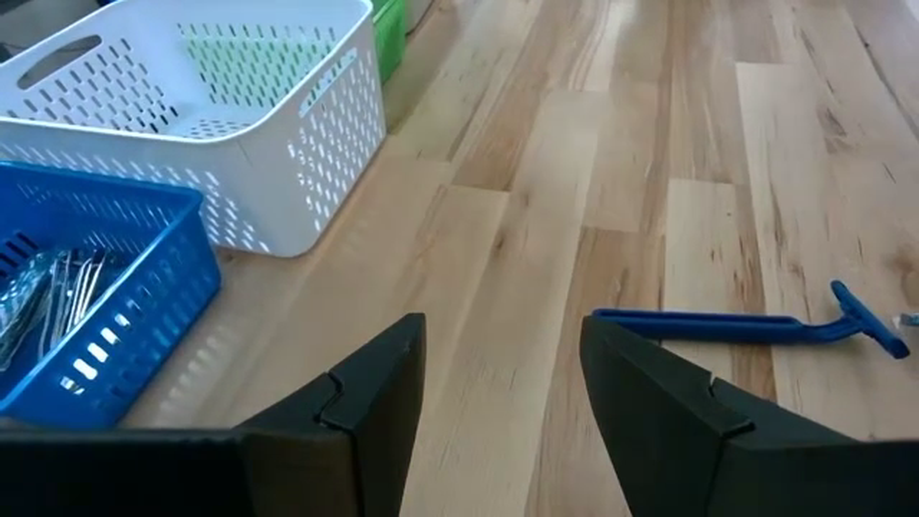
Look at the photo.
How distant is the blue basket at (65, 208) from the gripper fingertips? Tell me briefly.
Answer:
27.7 centimetres in a straight line.
